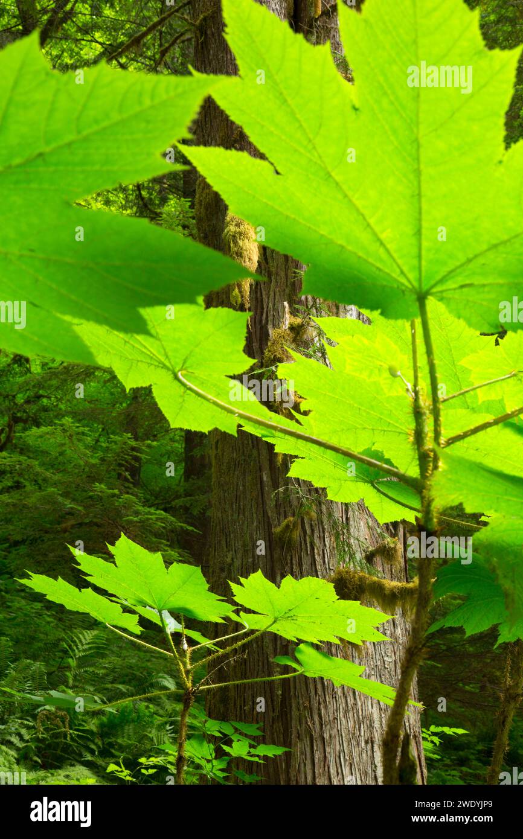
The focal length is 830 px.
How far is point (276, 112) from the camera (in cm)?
103.4
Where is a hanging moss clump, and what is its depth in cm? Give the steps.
Pixel: (241, 254)
Edges: (237, 215), (245, 309)
Apparent size = √((245 − 237)² + (309 − 215)²) = 94 px
Real size ≈ 32.9 cm
Depth = focal length × real size / apparent size = 830 × 32.9 / 94 = 290.5 cm
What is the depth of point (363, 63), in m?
1.02
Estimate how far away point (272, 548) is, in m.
2.71
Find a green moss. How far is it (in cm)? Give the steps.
Pixel: (375, 590)
Edges: (331, 579), (415, 600)
Apparent size = √((415 − 331)² + (600 − 579)²) = 87 px
Real size ≈ 25.9 cm
Depth = focal length × real size / apparent size = 830 × 25.9 / 87 = 247.1 cm
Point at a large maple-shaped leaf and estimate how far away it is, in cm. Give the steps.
Pixel: (178, 354)
Edges: (75, 327), (284, 421)
Apparent size = √((284 − 75)² + (421 − 327)²) = 229 px
Real size ≈ 32.6 cm
Depth = focal length × real size / apparent size = 830 × 32.6 / 229 = 118.2 cm
